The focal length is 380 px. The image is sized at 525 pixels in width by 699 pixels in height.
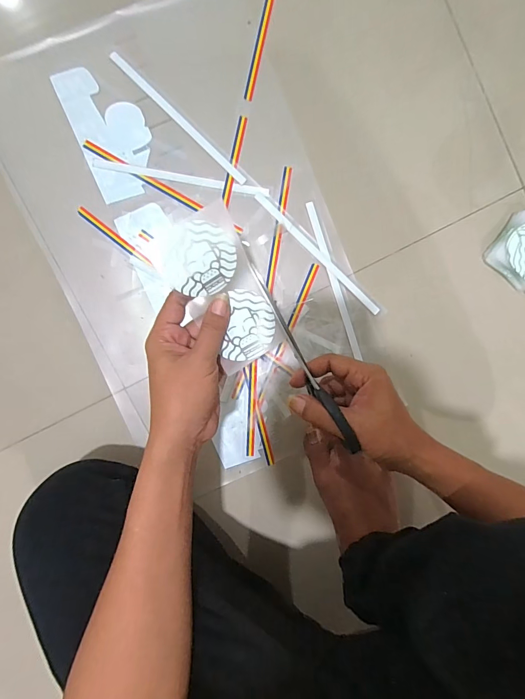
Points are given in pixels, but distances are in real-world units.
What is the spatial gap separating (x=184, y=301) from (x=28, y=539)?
287 mm

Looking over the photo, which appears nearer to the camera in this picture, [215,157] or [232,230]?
[232,230]

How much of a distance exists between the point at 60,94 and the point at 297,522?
632 mm

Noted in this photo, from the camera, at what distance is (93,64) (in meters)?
0.466

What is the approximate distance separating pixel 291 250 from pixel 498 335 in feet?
1.016

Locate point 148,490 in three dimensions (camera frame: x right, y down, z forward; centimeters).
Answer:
(-9.6, 11.8, 31.9)

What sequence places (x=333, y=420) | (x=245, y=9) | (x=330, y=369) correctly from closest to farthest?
(x=333, y=420), (x=330, y=369), (x=245, y=9)

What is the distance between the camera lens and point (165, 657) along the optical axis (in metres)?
0.300

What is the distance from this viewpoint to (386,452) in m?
0.352

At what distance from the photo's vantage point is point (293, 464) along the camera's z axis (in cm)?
52.1

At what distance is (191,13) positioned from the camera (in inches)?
18.56

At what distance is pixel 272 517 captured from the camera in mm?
527

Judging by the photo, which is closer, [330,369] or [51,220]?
[330,369]

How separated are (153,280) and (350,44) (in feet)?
1.252

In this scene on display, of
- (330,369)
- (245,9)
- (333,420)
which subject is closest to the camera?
(333,420)

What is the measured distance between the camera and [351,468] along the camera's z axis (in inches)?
19.34

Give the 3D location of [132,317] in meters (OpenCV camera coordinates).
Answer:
(-0.169, -0.041, 0.492)

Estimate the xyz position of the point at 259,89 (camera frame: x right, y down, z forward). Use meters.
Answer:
(-0.004, -0.329, 0.480)

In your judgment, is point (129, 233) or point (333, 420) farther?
point (129, 233)

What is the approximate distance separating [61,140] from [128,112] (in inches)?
3.55

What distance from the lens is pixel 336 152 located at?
491 millimetres

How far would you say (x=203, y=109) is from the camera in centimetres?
48.1

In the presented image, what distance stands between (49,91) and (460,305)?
593 mm
